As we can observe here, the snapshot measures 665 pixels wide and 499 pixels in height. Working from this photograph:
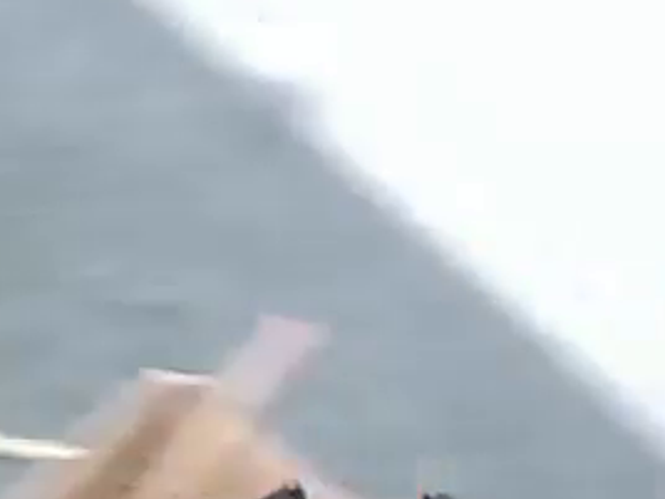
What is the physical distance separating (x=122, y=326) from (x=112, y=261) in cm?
3.2

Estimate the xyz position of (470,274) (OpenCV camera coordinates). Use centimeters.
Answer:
(7.2, 1.3, 58.4)

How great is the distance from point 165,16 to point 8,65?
0.329 ft

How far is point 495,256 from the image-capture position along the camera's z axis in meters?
0.599

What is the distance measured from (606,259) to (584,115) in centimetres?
7.8

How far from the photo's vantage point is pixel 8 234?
1.541 ft

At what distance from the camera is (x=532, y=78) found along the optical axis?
549mm

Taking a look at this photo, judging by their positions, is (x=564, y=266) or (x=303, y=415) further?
(x=564, y=266)

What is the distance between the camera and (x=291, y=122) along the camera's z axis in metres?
0.590

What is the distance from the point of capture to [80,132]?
20.56 inches

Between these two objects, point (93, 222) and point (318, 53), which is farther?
point (318, 53)

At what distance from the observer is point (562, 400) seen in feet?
1.829

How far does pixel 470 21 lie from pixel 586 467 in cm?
22.4

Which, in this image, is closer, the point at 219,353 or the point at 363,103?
the point at 219,353

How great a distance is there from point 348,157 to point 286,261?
9.0 cm

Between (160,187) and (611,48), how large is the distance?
0.716ft

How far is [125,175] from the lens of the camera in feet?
1.701

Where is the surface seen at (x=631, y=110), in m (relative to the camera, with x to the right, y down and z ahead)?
(0.141, -0.065, 0.530)

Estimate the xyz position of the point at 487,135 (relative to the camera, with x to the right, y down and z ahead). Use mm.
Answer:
(79, -58, 576)

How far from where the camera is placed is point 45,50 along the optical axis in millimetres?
544

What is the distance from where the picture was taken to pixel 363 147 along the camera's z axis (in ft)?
1.992
